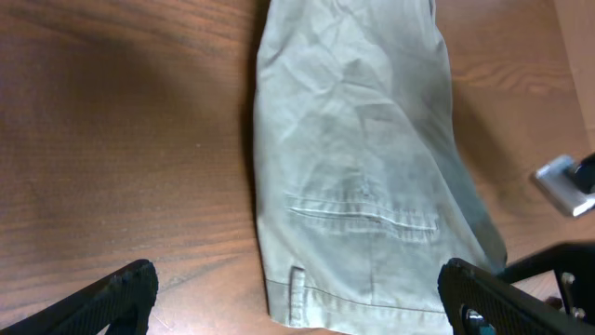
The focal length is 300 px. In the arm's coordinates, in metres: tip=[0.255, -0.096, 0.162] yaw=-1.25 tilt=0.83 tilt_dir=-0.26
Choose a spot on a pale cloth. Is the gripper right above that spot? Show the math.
Pale cloth: pixel (373, 212)
Spot straight below the gripper: (185, 248)
Offset right in the image ≈ 0.183 m
Offset up in the image ≈ 0.035 m
Image right, in the arm's axes = (cos(yaw), sin(yaw)) = (cos(-1.25), sin(-1.25)) = (0.315, -0.949)
Image up, in the arm's axes = (-sin(yaw), cos(yaw)) = (0.949, 0.315)
Move = offset right · image right + offset up · image up = 0.183 · (0.315, -0.949) + 0.035 · (0.949, 0.315) = (0.091, -0.163) m
New position = tip + move = (0.255, -0.096) + (0.091, -0.163) = (0.346, -0.259) m
Length of the move = √(0.091² + (-0.163)²) = 0.187 m
Lined up (within 0.02 m)? 0.187 ≥ 0.02, so no
